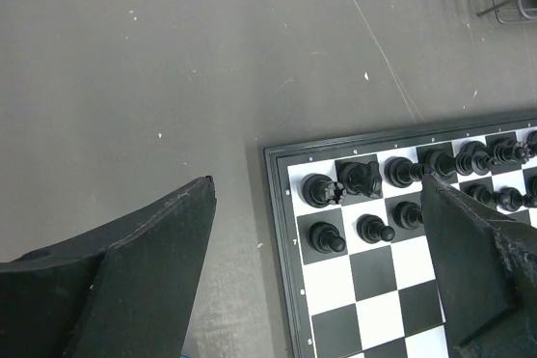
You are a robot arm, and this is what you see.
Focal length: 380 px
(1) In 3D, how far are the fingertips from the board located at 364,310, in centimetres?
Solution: 17.2
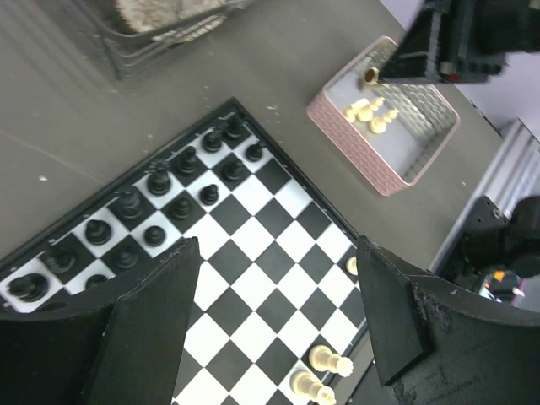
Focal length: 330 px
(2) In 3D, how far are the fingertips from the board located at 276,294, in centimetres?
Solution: 22.0
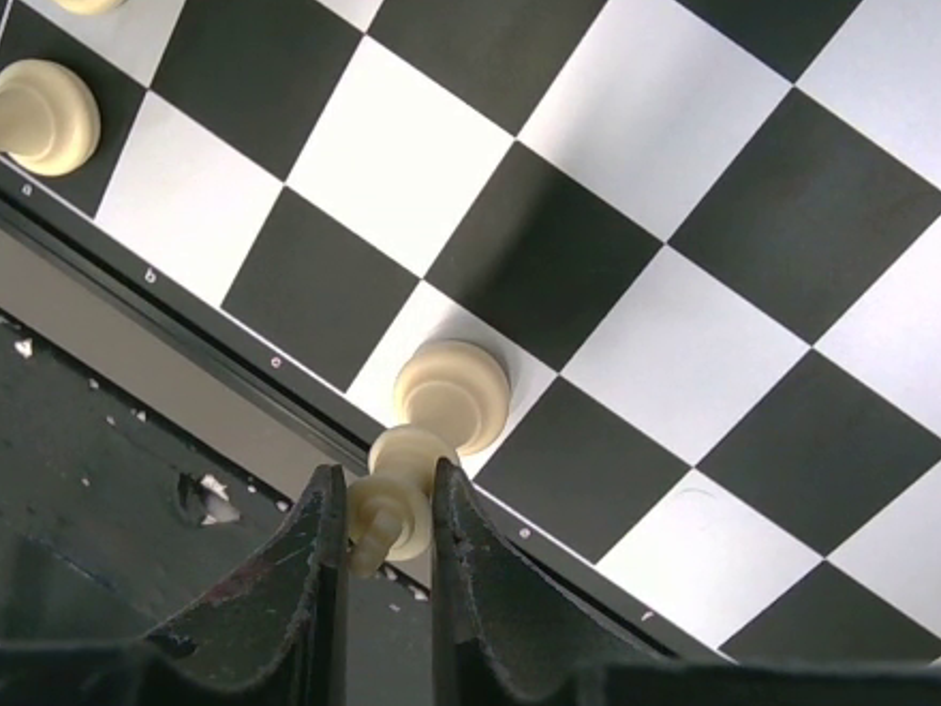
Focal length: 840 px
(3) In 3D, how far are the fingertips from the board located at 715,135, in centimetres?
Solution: 8.5
